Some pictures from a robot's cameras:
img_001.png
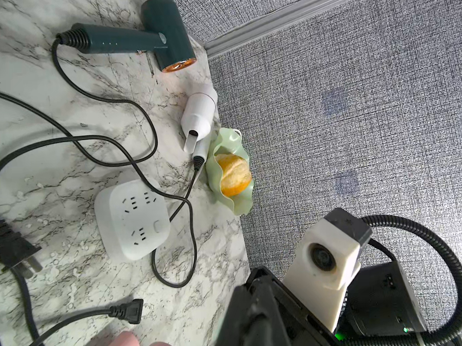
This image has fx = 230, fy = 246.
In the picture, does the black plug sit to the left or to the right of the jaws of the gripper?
left
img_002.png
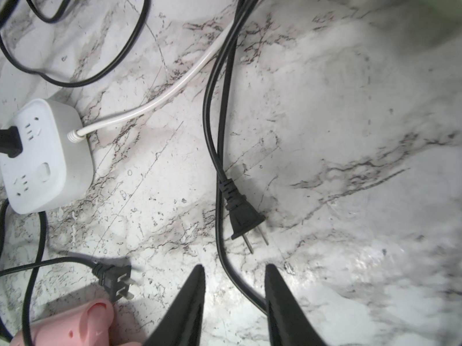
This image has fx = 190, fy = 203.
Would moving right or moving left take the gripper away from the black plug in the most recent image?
right
